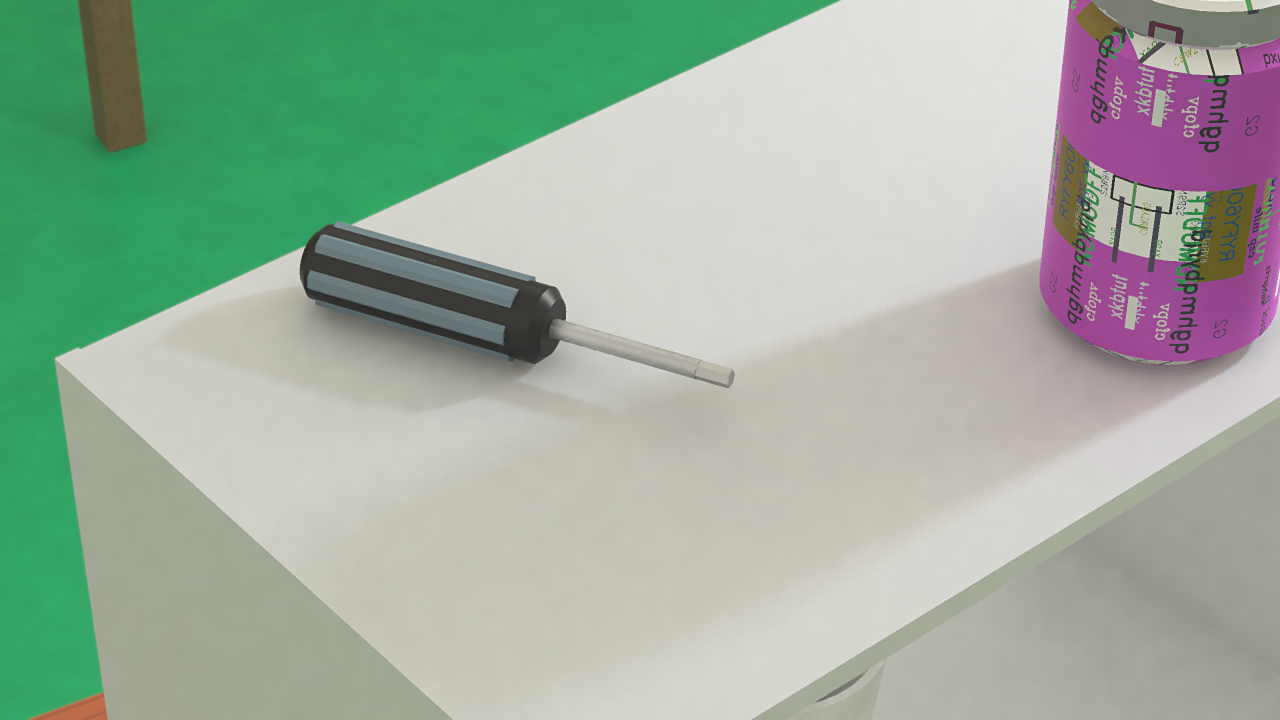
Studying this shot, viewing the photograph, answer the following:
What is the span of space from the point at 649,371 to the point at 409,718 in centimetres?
14.1

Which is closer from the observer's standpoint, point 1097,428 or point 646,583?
point 646,583

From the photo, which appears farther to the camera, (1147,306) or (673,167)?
(673,167)

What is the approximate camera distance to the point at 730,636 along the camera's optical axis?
30.76 inches

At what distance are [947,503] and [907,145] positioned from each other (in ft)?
0.57

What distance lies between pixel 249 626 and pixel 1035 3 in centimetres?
36.4

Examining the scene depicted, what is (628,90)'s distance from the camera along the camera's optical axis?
11.292ft

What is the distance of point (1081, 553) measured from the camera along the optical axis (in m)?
1.17

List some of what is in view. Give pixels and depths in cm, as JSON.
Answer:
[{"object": "screwdriver", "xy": [462, 301], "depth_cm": 86.0}]

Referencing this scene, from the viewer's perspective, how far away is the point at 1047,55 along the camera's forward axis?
1000mm

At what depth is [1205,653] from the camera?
3.696 feet

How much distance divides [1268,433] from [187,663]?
1.328ft

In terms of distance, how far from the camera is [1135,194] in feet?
2.73

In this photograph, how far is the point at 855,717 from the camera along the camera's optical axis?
980 millimetres

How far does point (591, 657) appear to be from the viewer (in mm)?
775

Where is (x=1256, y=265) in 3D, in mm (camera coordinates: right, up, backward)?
(174, 27, -850)

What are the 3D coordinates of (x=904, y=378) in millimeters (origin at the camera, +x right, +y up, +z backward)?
(76, -5, -866)

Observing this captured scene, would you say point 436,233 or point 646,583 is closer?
point 646,583
